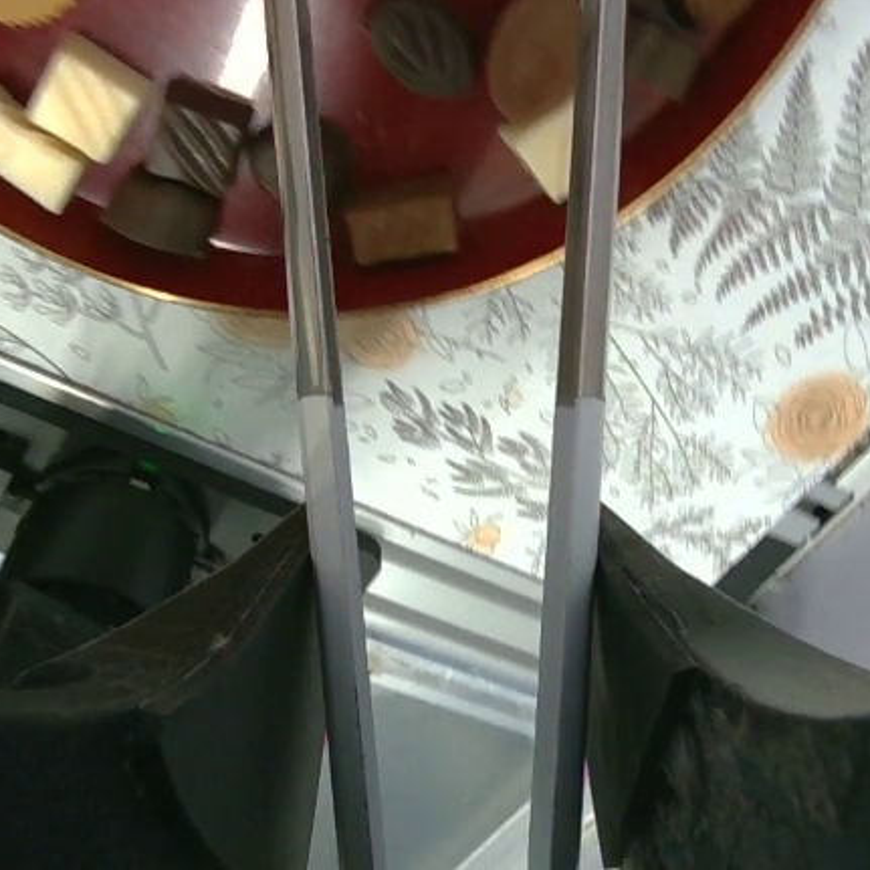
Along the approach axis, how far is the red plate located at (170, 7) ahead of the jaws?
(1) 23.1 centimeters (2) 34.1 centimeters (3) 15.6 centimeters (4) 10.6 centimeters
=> (3) 15.6 centimeters
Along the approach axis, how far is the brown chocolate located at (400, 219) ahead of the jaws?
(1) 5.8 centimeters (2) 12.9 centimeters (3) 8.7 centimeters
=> (2) 12.9 centimeters
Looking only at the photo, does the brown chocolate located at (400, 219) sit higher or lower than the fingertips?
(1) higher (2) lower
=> (1) higher
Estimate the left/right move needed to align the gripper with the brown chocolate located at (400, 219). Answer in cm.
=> Left 1.7 centimeters
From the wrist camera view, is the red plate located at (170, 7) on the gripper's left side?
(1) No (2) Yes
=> (2) Yes
